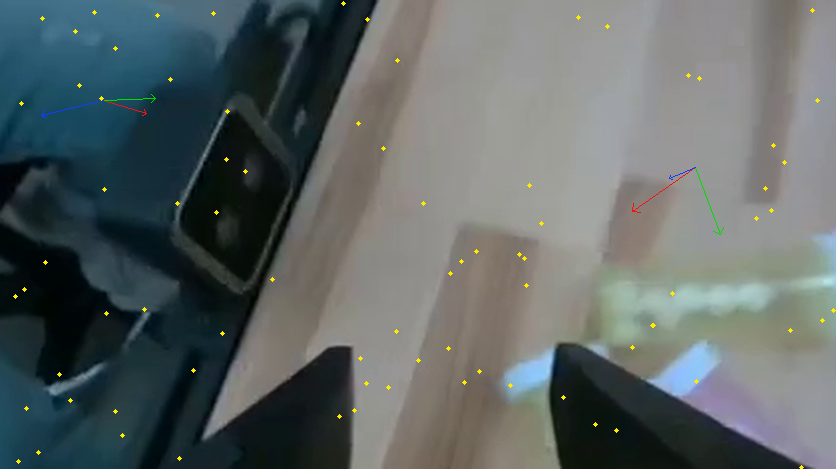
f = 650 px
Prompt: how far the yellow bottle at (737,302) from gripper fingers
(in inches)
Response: 4.2

